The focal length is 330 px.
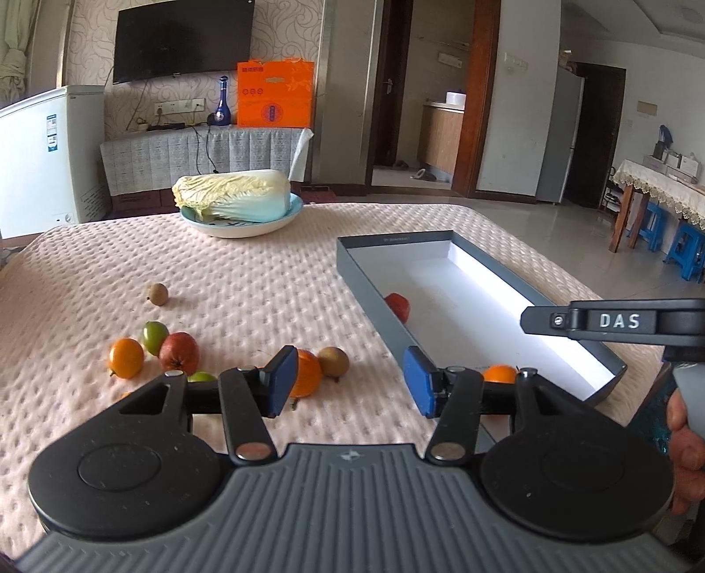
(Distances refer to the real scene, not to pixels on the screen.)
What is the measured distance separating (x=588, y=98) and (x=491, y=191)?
235.9cm

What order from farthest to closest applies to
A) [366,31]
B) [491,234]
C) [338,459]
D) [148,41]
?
[366,31]
[148,41]
[491,234]
[338,459]

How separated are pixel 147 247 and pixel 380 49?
213.2cm

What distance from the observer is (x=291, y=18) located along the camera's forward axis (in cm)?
161.6

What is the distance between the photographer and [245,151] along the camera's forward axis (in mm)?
1619

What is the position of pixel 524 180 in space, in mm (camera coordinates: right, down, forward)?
(1678, -929, 2776)

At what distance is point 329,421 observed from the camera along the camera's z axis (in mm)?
217

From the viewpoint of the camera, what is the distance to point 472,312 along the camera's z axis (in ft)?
1.13

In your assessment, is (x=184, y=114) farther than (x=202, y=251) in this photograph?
Yes

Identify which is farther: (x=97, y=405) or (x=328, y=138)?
(x=328, y=138)

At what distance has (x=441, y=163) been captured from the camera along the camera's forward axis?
10.362 feet

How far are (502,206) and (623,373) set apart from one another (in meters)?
2.84

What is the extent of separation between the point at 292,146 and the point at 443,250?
1.46 m

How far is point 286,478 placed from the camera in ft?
0.17

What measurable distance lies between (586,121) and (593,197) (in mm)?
999

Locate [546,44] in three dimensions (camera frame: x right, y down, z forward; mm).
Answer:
(1785, -2123, 2041)

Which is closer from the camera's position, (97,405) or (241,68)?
(97,405)

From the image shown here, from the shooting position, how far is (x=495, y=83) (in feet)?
7.17

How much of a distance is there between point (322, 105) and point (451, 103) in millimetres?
1680

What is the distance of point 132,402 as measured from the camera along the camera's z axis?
0.231ft

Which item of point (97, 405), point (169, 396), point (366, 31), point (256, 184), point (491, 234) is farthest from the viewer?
point (366, 31)

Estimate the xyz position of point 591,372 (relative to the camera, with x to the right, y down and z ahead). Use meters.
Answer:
(0.231, 0.093, 0.245)

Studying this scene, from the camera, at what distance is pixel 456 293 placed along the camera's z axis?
376 millimetres
